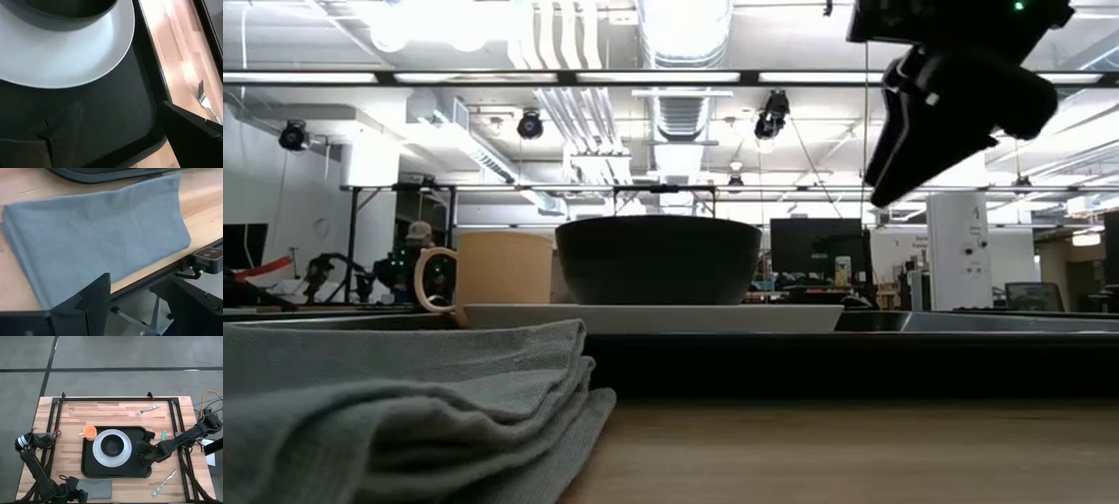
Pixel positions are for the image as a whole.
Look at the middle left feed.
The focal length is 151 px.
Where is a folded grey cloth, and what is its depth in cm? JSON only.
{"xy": [95, 238], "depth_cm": 20.8}
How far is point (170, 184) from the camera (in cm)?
24.3
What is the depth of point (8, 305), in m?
0.175
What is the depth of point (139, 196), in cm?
22.4
